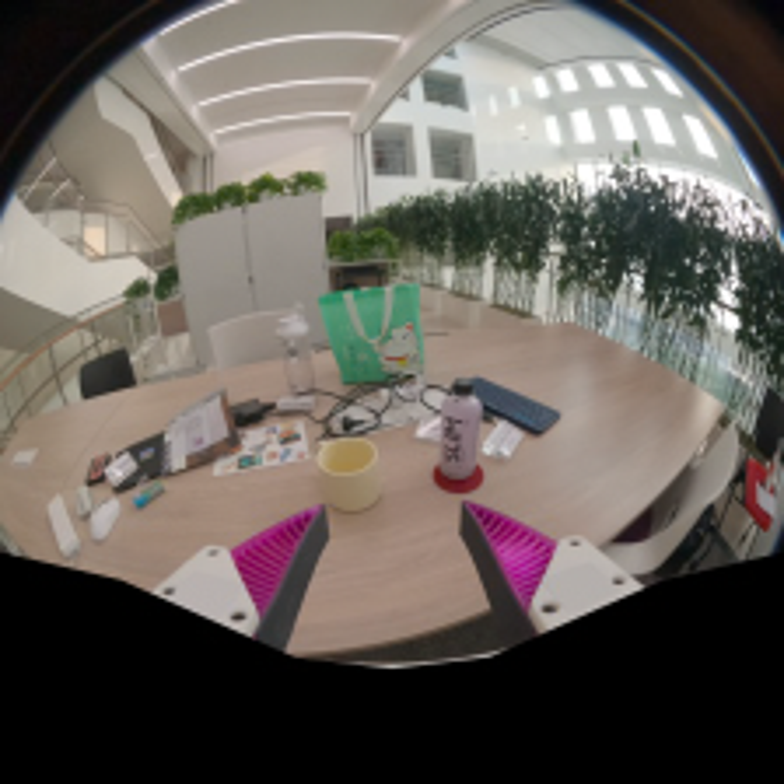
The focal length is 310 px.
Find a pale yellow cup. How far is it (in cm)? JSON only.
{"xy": [355, 460], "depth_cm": 50.2}
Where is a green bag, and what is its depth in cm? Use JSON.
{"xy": [372, 334], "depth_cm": 80.9}
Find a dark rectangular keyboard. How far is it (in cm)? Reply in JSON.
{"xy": [523, 411], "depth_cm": 66.3}
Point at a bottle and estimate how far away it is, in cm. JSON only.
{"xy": [460, 411], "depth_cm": 45.5}
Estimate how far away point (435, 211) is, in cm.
368.0
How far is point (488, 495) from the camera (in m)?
0.466
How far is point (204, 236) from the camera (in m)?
2.301
